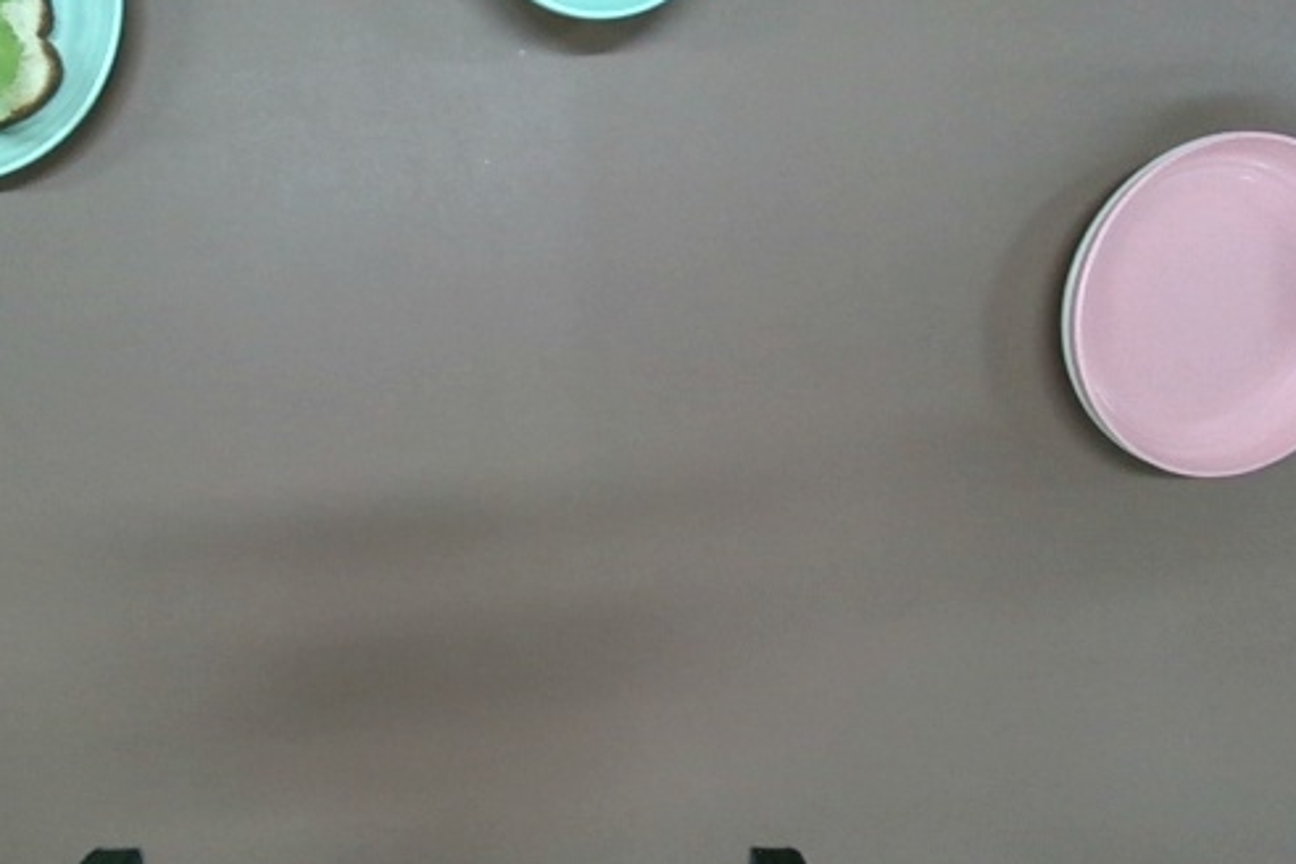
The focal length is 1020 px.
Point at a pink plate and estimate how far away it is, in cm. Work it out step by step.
Location: (1218, 304)
Endpoints: (1205, 138), (1205, 478)
Span in the image = 478 - 138 = 340 px
Actual span ~ 19.9 cm
Distance = focal length * actual span / span in the image = 1020 * 19.9 / 340 = 59.7 cm
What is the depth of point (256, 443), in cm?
58.8
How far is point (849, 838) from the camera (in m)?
0.671
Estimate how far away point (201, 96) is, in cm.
54.8
